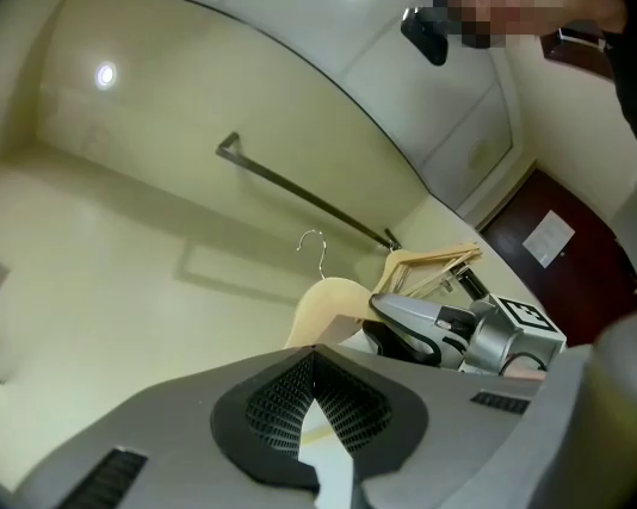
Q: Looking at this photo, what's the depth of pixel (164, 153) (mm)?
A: Maybe 416 mm.
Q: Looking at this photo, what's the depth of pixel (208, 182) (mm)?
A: Maybe 529 mm.
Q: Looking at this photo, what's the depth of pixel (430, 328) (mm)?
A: Maybe 134 mm.
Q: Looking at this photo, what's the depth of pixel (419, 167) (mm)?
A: Maybe 846 mm.
